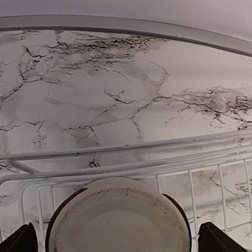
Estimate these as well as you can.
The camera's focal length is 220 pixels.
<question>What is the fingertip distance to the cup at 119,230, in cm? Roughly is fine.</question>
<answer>approximately 1cm</answer>
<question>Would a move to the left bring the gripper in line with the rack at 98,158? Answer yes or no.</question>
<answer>yes</answer>
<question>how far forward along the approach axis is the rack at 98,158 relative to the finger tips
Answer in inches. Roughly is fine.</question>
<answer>approximately 4in</answer>
